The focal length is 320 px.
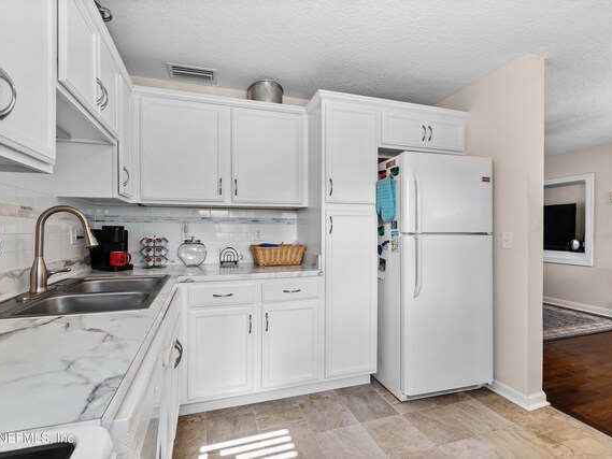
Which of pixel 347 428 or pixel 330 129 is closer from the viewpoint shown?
pixel 347 428

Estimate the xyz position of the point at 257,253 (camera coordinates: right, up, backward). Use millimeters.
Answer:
(-399, -195, -2581)

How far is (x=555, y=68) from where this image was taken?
2506 mm

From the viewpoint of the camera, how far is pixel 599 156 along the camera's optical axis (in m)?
4.63

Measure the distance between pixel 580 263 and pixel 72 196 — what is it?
630 cm

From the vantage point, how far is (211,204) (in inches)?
94.2

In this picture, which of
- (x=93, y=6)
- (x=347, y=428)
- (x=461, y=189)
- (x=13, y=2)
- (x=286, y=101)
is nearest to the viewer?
(x=13, y=2)

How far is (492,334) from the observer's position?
2.44m

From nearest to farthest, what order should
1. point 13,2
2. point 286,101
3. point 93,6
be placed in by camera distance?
point 13,2 < point 93,6 < point 286,101

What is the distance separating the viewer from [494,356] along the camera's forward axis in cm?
249

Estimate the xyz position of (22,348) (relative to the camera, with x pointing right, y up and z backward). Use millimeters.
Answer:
(-733, -309, -799)

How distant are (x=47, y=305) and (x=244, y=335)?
1.16 meters

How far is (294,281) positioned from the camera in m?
2.29

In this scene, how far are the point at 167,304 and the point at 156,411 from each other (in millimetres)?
479

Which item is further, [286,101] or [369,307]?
[286,101]

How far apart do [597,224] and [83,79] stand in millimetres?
6104

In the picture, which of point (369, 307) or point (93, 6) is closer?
point (93, 6)

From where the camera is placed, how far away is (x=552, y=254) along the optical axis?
5251mm

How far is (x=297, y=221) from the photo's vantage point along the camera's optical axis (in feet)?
9.57

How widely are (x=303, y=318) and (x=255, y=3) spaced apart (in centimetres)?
201

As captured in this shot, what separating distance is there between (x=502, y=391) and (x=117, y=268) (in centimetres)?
292

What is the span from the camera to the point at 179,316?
70.2 inches

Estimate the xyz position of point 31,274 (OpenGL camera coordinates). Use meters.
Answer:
(-1.24, -0.20, -1.40)
